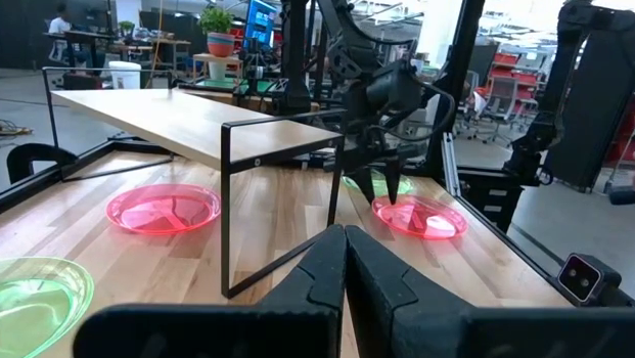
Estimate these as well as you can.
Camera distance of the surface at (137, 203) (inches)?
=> 19.9 inches
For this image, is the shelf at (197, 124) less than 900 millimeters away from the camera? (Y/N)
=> Y
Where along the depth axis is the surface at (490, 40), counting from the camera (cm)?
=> 433.9 centimeters
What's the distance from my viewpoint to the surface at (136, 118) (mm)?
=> 397 millimeters
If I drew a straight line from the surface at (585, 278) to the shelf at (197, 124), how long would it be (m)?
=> 0.510 meters
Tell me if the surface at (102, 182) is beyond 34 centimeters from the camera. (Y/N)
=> Y
